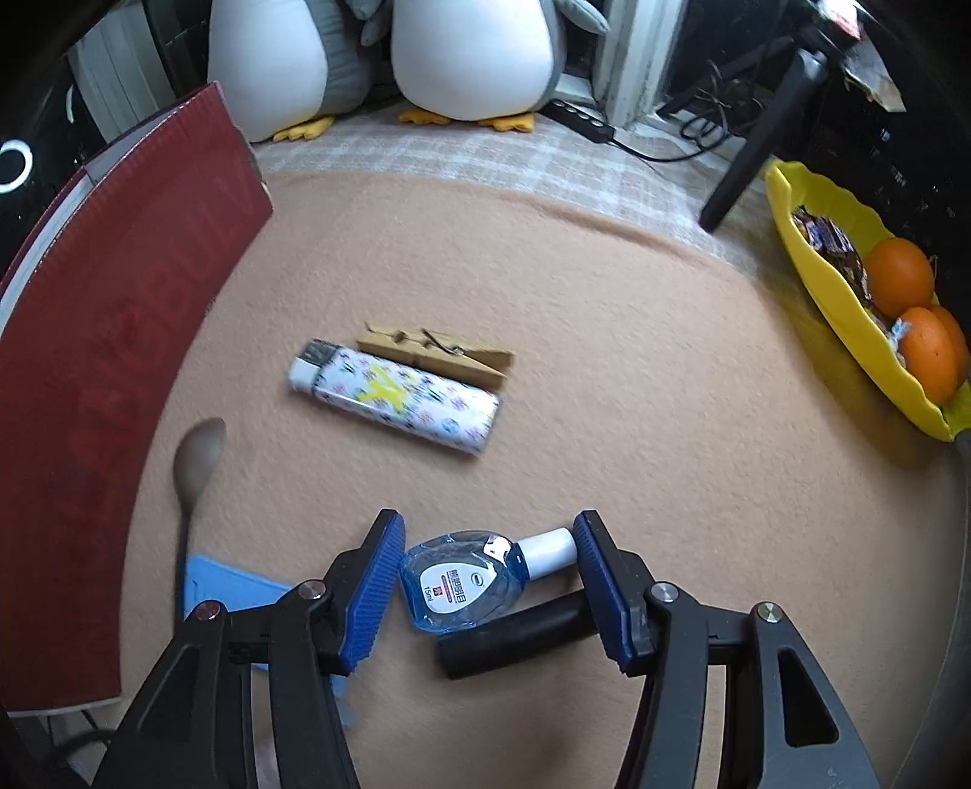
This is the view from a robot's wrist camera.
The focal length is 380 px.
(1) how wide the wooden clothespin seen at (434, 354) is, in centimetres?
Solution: 1.5 centimetres
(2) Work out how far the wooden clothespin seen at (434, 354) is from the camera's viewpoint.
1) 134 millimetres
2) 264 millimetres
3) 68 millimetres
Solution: 1
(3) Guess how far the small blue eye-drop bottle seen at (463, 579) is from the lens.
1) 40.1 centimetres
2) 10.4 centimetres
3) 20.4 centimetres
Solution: 2
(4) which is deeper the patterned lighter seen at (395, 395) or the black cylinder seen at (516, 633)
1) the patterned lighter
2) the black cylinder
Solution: 1
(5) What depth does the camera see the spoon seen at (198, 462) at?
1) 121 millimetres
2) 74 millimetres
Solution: 1
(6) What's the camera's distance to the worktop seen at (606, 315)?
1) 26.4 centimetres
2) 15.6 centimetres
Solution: 2
